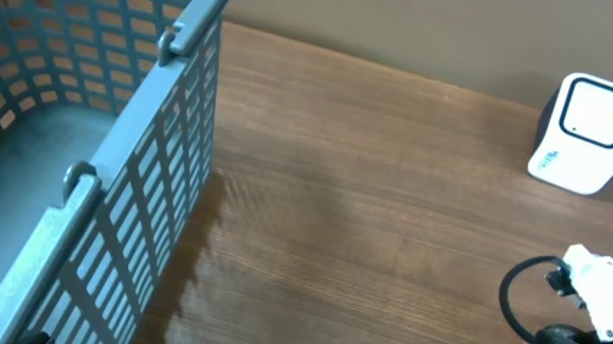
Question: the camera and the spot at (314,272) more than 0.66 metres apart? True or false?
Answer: False

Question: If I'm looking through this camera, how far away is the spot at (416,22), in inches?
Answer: It's about 26.0 inches away.

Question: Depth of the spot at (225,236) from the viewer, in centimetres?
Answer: Roughly 50.2 centimetres.

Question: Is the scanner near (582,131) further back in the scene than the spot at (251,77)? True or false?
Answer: False

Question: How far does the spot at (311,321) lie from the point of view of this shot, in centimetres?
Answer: Roughly 45.5 centimetres from the viewpoint.

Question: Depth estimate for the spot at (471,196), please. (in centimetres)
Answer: The camera is 57.1 centimetres from the spot at (471,196).

